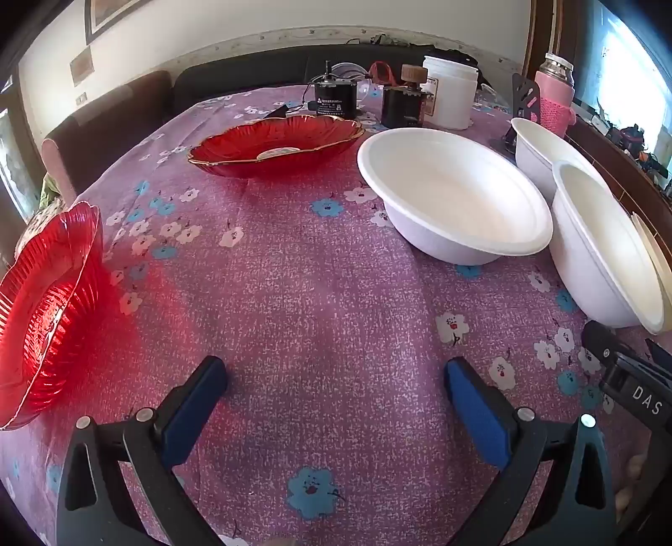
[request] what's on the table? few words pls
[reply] bowls, dishes, dark bottles, a lidded tub, a flask
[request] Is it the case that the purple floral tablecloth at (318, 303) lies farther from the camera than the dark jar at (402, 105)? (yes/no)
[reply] No.
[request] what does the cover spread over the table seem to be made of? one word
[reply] fabric
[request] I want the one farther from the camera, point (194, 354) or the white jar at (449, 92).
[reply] The white jar at (449, 92).
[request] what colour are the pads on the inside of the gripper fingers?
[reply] The pads are blue.
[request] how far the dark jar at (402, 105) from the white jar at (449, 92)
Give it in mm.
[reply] 86 millimetres.
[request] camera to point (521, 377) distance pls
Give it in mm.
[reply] 120 millimetres.
